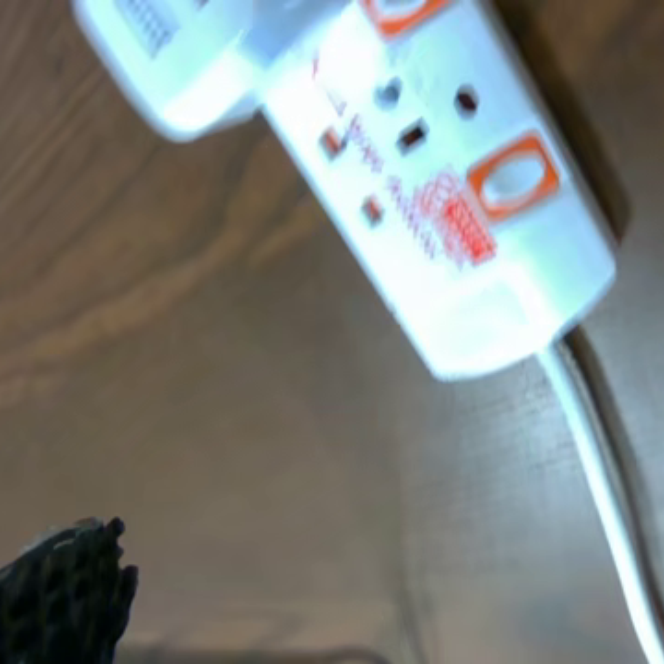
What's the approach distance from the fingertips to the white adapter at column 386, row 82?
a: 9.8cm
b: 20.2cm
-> a
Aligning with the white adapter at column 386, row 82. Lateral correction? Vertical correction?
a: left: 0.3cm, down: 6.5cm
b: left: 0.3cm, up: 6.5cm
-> b
